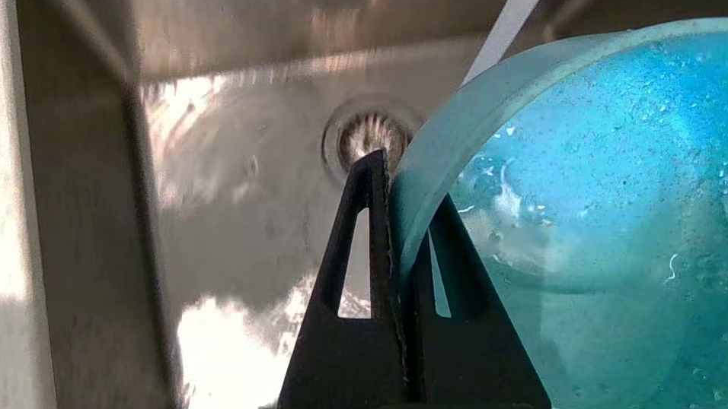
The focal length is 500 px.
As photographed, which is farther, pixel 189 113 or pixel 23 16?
pixel 189 113

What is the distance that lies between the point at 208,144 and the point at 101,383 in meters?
0.26

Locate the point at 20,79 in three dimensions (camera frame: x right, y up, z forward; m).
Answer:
(-0.199, 0.073, 0.273)

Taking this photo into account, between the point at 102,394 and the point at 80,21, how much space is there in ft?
0.91

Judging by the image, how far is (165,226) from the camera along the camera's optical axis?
47.5 cm

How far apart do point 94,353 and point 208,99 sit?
0.28 m

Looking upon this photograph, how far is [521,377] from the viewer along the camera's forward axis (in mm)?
72

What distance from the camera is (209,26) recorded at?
42.2 centimetres

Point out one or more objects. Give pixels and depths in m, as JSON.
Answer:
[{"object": "drain", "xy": [371, 136], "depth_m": 0.520}, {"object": "bowl", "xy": [615, 217], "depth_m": 0.152}]

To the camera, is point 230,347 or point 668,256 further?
point 230,347

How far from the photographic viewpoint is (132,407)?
34.1cm

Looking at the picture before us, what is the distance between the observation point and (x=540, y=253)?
0.16m

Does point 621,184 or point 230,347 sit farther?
point 230,347

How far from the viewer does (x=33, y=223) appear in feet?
0.85

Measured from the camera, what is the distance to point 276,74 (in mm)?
510

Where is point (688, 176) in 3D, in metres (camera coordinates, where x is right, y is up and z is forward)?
(0.092, 0.008, 0.143)

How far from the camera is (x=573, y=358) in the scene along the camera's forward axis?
0.501 ft
